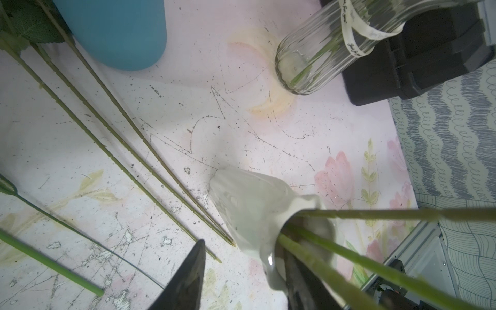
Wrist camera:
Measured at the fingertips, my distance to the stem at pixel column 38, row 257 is 9.2 in.
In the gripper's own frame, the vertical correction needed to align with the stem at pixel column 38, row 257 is 3.4 in down.
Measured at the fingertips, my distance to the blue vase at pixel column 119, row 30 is 8.0 in.
